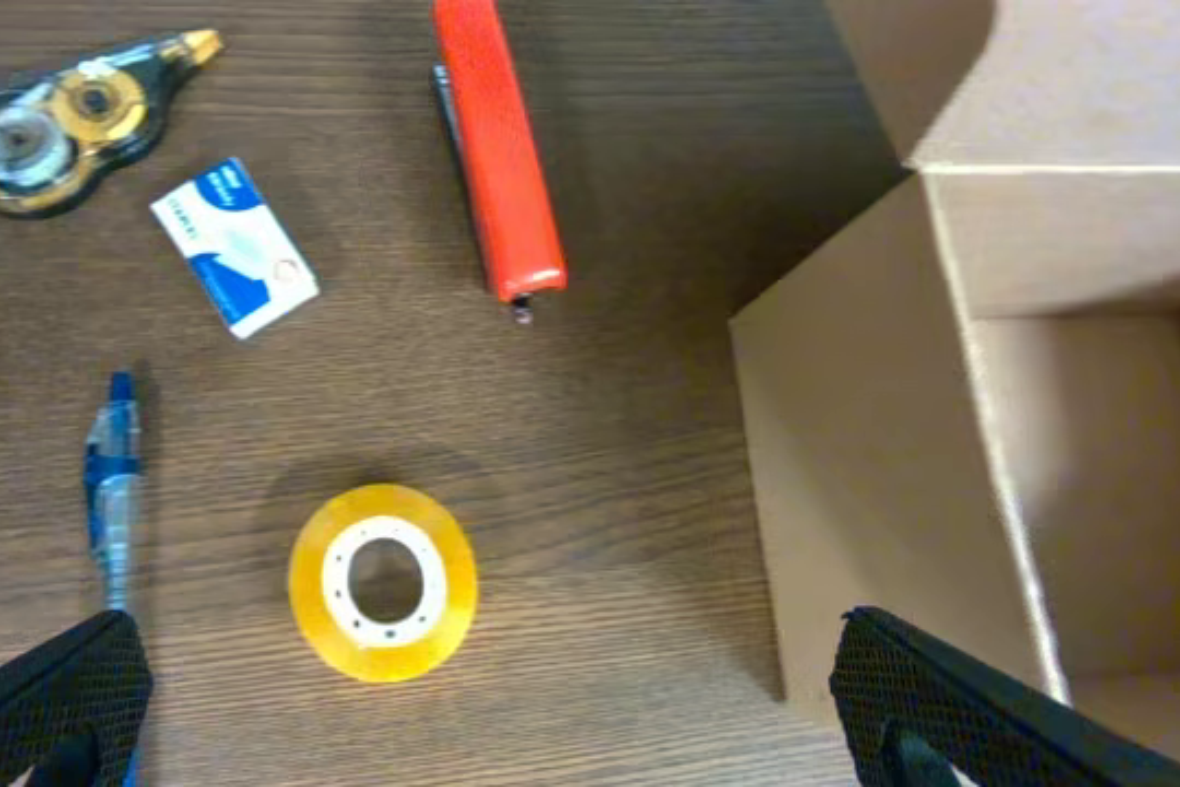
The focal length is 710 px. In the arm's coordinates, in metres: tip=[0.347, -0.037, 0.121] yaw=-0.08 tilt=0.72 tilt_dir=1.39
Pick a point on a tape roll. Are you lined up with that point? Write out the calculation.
Tape roll: at (379, 652)
Where the gripper would land if lowered straight down: (458, 613)
Offset right in the picture ≈ -0.022 m
Offset up in the picture ≈ -0.011 m
Picture right, in the arm's axes = (cos(yaw), sin(yaw)) = (cos(-0.08), sin(-0.08)) = (0.997, -0.080)
Picture up, in the arm's axes = (-sin(yaw), cos(yaw)) = (0.080, 0.997)
Move = offset right × picture right + offset up × picture up = -0.022 × (0.997, -0.080) + (-0.011) × (0.080, 0.997) = (-0.023, -0.009) m
Goal = tip + move = (0.347, -0.037) + (-0.023, -0.009) = (0.324, -0.046) m
Distance to move = √((-0.023)² + (-0.009)²) = 0.025 m
Lined up (within 0.02 m)? 0.025 ≥ 0.02, so no
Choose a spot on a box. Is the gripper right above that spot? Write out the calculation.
Box: at (966, 363)
Where the gripper would land if lowered straight down: (458, 613)
Offset right in the picture ≈ 0.102 m
Offset up in the picture ≈ 0.053 m
Picture right, in the arm's axes = (cos(yaw), sin(yaw)) = (cos(-0.08), sin(-0.08)) = (0.997, -0.080)
Picture up, in the arm's axes = (-sin(yaw), cos(yaw)) = (0.080, 0.997)
Move = offset right × picture right + offset up × picture up = 0.102 × (0.997, -0.080) + 0.053 × (0.080, 0.997) = (0.106, 0.045) m
Goal = tip + move = (0.347, -0.037) + (0.106, 0.045) = (0.453, 0.008) m
Distance to move = √(0.106² + 0.045²) = 0.115 m
Lined up (within 0.02 m)? 0.115 ≥ 0.02, so no
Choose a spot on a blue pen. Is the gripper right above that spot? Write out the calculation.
Blue pen: at (112, 444)
Where the gripper would land if lowered straight down: (458, 613)
Offset right in the picture ≈ -0.106 m
Offset up in the picture ≈ 0.047 m
Picture right, in the arm's axes = (cos(yaw), sin(yaw)) = (cos(-0.08), sin(-0.08)) = (0.997, -0.080)
Picture up, in the arm's axes = (-sin(yaw), cos(yaw)) = (0.080, 0.997)
Move = offset right × picture right + offset up × picture up = -0.106 × (0.997, -0.080) + 0.047 × (0.080, 0.997) = (-0.102, 0.055) m
Goal = tip + move = (0.347, -0.037) + (-0.102, 0.055) = (0.245, 0.018) m
Distance to move = √((-0.102)² + 0.055²) = 0.116 m
Lined up (within 0.02 m)? 0.116 ≥ 0.02, so no
